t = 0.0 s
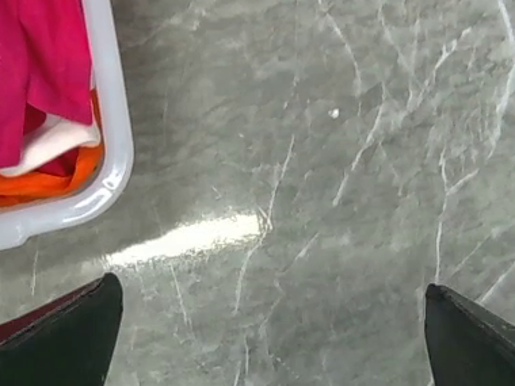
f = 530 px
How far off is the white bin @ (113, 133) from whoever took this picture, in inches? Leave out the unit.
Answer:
11.0
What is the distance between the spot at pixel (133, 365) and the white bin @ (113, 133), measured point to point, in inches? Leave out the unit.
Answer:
6.7
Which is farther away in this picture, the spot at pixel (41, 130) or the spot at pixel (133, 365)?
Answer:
spot at pixel (133, 365)
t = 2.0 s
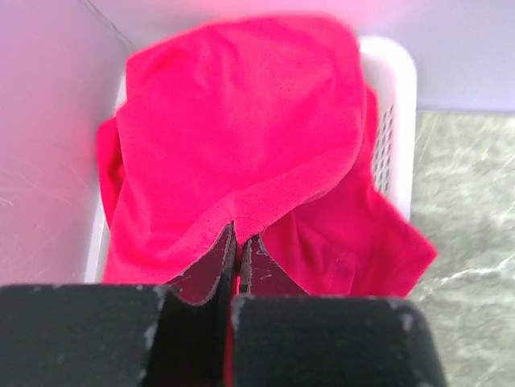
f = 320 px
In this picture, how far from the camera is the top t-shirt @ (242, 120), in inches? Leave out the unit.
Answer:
9.0
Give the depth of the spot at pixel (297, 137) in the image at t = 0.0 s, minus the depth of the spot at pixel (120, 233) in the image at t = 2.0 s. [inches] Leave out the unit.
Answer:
6.1
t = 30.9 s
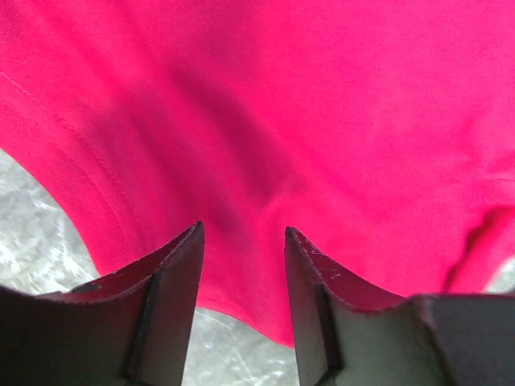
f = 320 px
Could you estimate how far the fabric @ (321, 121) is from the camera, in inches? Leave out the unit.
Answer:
6.5
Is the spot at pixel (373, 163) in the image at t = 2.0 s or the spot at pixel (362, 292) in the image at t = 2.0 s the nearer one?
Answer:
spot at pixel (362, 292) in the image at t = 2.0 s
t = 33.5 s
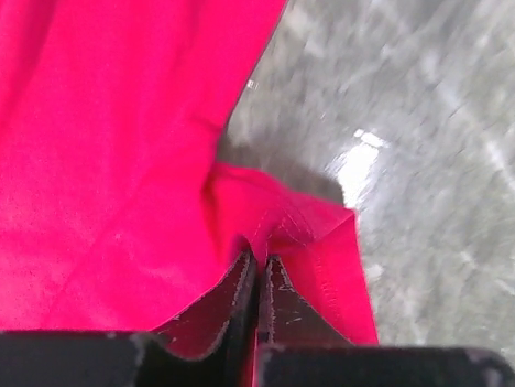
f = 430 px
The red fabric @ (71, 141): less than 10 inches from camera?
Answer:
Yep.
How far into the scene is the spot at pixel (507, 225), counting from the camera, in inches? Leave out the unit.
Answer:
7.3
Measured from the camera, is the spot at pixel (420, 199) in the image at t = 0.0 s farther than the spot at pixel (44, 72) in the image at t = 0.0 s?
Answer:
Yep.
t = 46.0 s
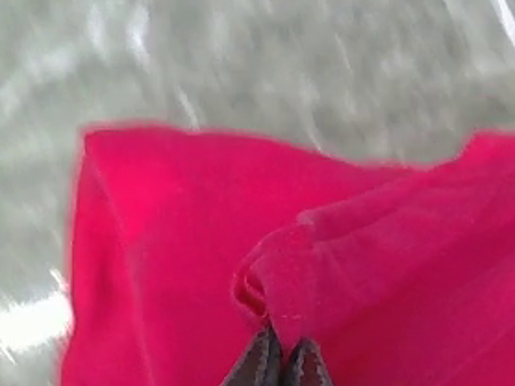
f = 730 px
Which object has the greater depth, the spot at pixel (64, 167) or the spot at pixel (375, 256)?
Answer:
spot at pixel (64, 167)
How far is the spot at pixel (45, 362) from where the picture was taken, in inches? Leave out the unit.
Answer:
10.8
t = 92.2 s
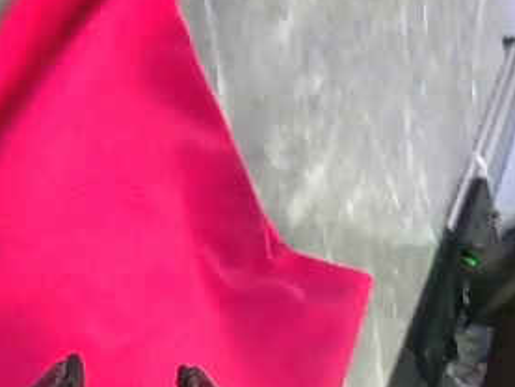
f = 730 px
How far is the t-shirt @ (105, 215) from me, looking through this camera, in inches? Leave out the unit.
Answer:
9.3
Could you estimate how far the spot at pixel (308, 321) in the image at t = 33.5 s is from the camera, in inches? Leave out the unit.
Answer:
3.4
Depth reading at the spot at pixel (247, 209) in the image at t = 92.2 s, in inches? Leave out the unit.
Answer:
11.8
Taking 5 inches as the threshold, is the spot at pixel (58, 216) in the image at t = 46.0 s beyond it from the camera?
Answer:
Yep.
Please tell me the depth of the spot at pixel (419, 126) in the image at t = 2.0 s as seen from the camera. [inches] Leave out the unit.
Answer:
13.0
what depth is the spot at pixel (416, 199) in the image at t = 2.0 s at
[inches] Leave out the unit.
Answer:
12.6
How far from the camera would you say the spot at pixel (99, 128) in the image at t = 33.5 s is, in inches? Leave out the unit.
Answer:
6.9
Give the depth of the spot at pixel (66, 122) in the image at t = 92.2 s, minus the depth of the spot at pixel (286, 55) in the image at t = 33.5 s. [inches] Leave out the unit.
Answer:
2.1
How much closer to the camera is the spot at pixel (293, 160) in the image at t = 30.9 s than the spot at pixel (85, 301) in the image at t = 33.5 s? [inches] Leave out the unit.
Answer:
1.0
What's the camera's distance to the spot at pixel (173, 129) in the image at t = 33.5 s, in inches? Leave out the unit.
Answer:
6.9
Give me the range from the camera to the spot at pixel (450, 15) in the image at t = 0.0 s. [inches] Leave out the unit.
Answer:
15.6
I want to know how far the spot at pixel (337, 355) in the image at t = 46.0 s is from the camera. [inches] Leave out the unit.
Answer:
8.2
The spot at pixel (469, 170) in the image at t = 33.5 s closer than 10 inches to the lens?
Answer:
Yep.
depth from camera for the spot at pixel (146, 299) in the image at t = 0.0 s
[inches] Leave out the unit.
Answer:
14.5
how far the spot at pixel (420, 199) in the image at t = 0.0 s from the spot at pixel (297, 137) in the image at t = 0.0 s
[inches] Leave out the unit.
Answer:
3.9
